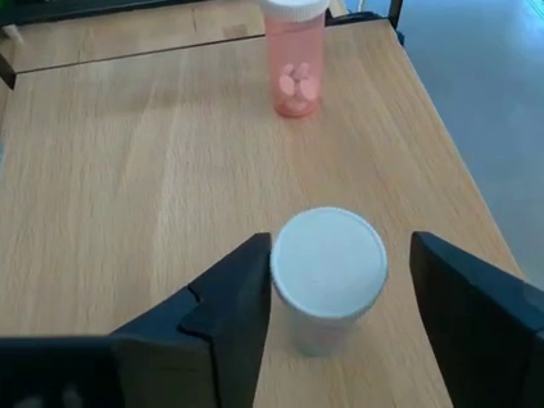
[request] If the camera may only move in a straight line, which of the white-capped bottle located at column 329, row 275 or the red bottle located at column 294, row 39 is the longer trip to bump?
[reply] The red bottle
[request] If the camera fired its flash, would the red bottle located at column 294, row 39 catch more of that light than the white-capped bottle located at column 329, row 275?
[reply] No
